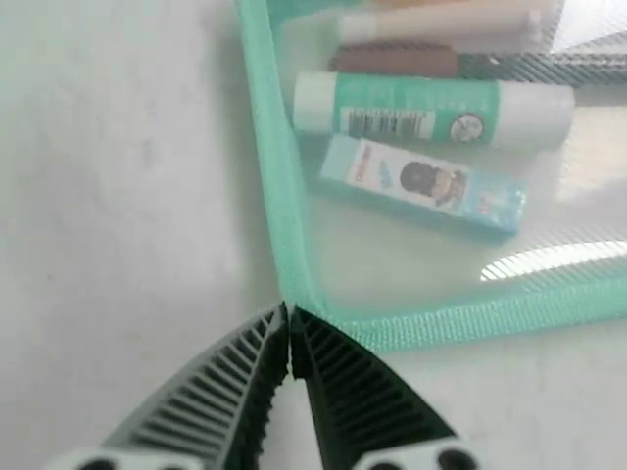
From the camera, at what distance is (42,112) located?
17.5 centimetres

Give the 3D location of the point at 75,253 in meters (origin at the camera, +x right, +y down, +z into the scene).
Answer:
(-0.087, 0.007, 0.162)

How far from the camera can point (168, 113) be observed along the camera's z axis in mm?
169

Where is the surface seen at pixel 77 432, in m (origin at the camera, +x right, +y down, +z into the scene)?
(-0.080, 0.067, 0.150)

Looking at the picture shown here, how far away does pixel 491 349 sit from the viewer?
15.3 cm

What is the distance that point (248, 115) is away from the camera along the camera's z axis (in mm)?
166

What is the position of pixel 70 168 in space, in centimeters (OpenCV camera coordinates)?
(-9.3, -2.4, 16.9)

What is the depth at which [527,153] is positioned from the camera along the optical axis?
0.164m

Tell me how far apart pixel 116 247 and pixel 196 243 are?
3.1 cm

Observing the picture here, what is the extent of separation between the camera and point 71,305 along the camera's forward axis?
0.521 ft

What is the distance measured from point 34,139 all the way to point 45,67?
30 millimetres

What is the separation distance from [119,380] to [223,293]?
4.6cm

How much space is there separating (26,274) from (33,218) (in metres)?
0.021

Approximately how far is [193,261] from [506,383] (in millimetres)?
116

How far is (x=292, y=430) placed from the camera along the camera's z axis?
144mm

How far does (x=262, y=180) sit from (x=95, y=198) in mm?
67

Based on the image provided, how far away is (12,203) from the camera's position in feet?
0.547

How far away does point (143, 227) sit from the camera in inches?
6.28
